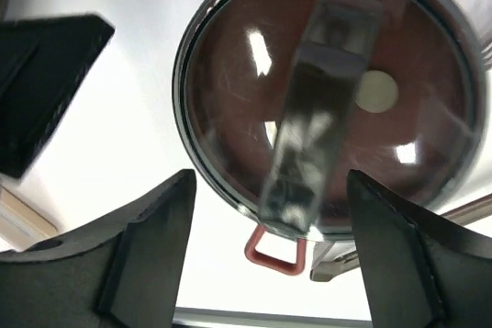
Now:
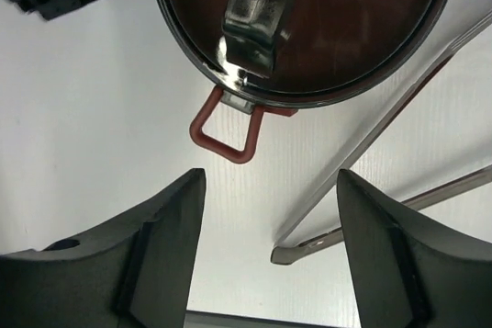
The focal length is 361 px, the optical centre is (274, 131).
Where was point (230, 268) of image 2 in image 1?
[277, 282]
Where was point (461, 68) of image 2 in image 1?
hidden
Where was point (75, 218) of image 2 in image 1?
hidden
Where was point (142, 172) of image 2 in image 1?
hidden
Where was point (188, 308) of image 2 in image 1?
[248, 313]
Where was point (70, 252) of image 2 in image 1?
on the gripper
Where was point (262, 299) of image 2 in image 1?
[311, 305]
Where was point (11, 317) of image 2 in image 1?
on the gripper
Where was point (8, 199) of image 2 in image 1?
hidden
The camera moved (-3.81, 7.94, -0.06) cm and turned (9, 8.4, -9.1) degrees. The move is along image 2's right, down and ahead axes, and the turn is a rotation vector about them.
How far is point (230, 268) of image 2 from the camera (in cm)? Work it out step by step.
Same point in image 1: (277, 282)
Lens distortion: small
Without the rotation = (277, 282) rotated by (-9, -8.4, 9.1) degrees = (191, 351)
Parallax in y = 351 - 268 = 83 px
Pixels from centre = 351 - 131 = 220 px
Depth = (focal length × move down - pixels from centre × move ahead) / parallax = (361 × 7.94 - 220 × (-0.06)) / 83 = (2866.34 - (-13.2)) / 83 = 2879.54 / 83 = 34.7 cm
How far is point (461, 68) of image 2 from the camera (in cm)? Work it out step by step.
Same point in image 1: hidden, so can't triangulate
Estimated depth ≈ 26.4 cm
